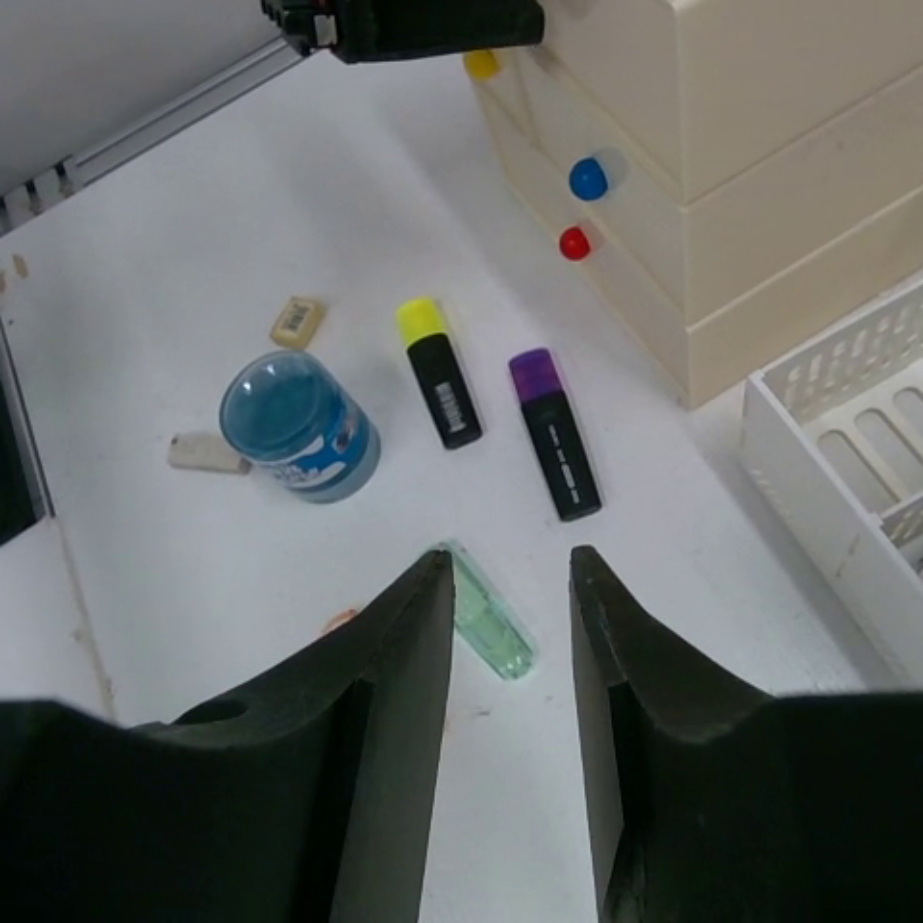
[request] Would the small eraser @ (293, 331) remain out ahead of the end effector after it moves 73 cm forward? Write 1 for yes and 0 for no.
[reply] 0
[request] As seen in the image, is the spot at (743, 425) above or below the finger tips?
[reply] above
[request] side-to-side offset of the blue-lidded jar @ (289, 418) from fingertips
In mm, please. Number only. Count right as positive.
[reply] -123
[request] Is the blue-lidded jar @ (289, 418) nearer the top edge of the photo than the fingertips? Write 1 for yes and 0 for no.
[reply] 1
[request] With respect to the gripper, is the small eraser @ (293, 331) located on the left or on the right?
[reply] left
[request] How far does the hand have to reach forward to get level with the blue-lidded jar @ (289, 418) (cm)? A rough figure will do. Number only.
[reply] 19
